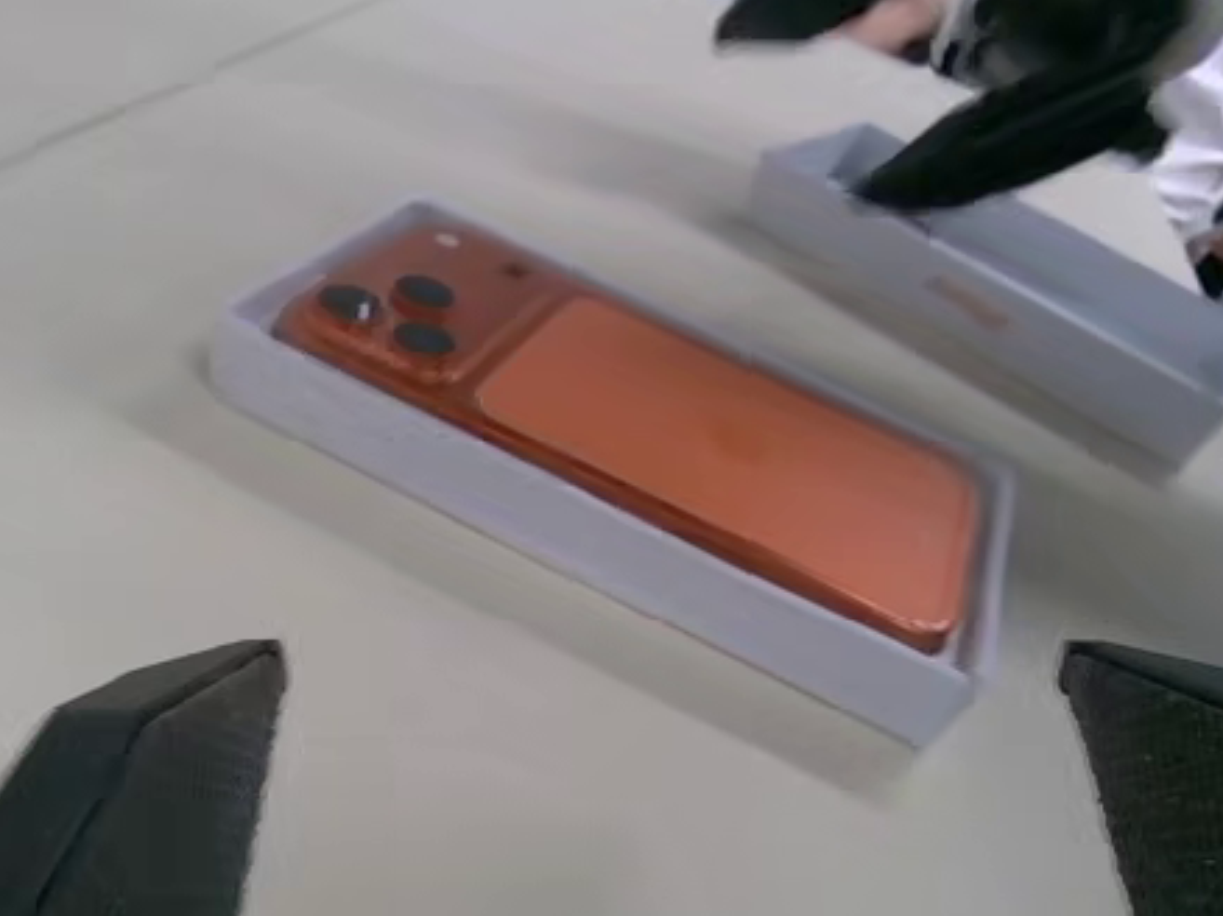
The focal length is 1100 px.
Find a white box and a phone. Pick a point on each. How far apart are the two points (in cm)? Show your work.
White box: at (911, 693), depth ~ 21.0 cm
Phone: at (847, 512), depth ~ 23.5 cm
Difference across the image ~ 3.7 cm
Depth difference = 23.5 - 21.0 = 2.5 cm
Straight-line distance = sqrt(difference across the image**2 + depth difference**2) = sqrt(3.7**2 + 2.5**2) = 4.5 cm
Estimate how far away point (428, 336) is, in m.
0.232
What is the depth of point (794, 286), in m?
0.369
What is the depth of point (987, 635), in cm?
22.5
